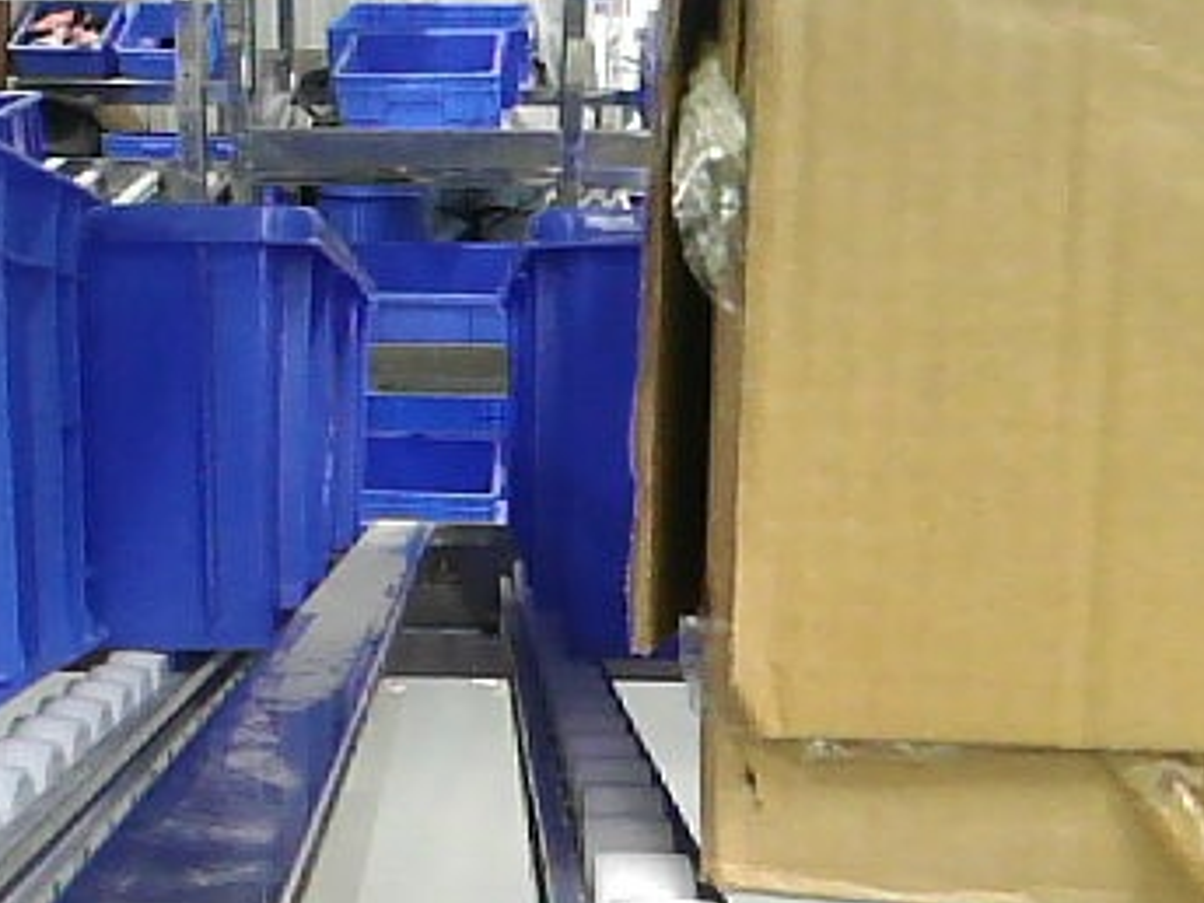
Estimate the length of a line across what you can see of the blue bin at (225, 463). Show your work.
Actual size ≈ 16.6 cm
Opposite edges: (225, 208), (225, 645)
Apparent size = 645 − 208 = 437 px
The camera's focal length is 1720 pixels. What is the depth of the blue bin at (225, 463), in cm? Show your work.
Depth = focal length × actual size / apparent size = 1720 × 16.6 / 437 = 65.3 cm
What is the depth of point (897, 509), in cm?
32.0
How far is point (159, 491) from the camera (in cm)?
65.9
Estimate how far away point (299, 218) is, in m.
0.673
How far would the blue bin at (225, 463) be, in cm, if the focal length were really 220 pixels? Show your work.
Depth = focal length × actual size / apparent size = 220 × 16.6 / 437 = 8.4 cm
